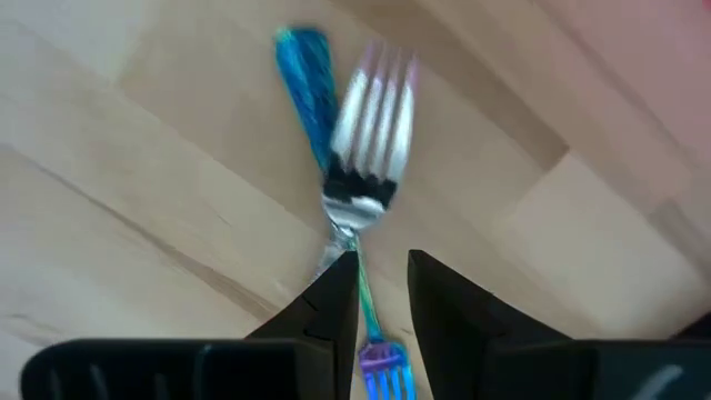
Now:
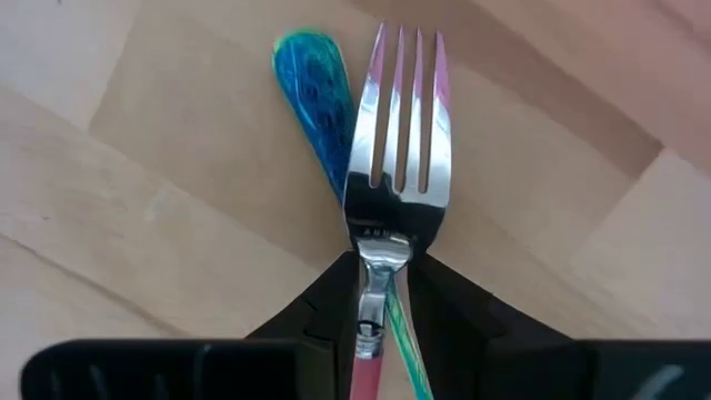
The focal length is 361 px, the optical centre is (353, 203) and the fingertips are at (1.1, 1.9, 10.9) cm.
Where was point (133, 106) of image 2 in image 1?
[157, 70]
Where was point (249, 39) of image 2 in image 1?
[255, 27]
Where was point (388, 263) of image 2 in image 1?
[351, 226]
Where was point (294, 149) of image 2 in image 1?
[286, 119]
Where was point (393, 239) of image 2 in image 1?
[358, 207]
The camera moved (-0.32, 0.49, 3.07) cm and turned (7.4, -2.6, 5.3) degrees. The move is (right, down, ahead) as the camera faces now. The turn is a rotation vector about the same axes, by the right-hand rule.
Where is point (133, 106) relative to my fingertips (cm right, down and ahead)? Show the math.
Match in image 1: (157, 70)
Lens distortion: small
Corrected for the turn = (157, 70) rotated by (-7.4, 2.6, -5.3) degrees = (175, 140)
Disparity in x = 175 - 133 = 42 px
Pixels from centre = 175 - 353 = -178 px
Depth = (focal length · move right - pixels from centre · move ahead) / disparity = (361 · (-0.32) - (-178) · 3.07) / 42 = (-115.52 - (-546.46)) / 42 = 430.94 / 42 = 10.3 cm
Right of the camera = (x - centre x) · depth / focal length = (133 - 353) · 10.3 / 361 = -6.3 cm
Down from the camera = (y - centre y) · depth / focal length = (106 - 203) · 10.3 / 361 = -2.8 cm
Offset = (right, down, depth) - fingertips = (-6.3, -2.8, 10.3) - (1.1, 1.9, 10.9) = (-7.4, -4.7, -0.6) cm
Would closing now pinch that exact spot? no
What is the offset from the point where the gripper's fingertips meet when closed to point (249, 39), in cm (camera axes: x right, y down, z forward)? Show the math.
Match in image 1: (255, 27)
Lens distortion: small
Corrected for the turn = (255, 27) rotated by (-7.4, 2.6, -5.3) degrees = (264, 91)
Disparity in y = 91 - 39 = 52 px
Pixels from centre = 91 - 203 = -112 px
Depth = (focal length · move down - pixels from centre · move ahead) / disparity = (361 · 0.49 - (-112) · 3.07) / 52 = (176.89 - (-343.84)) / 52 = 520.73 / 52 = 10.0 cm
Right of the camera = (x - centre x) · depth / focal length = (249 - 353) · 10.0 / 361 = -2.9 cm
Down from the camera = (y - centre y) · depth / focal length = (39 - 203) · 10.0 / 361 = -4.5 cm
Offset = (right, down, depth) - fingertips = (-2.9, -4.5, 10.0) - (1.1, 1.9, 10.9) = (-4.0, -6.4, -0.9) cm
Would closing now pinch that exact spot? no
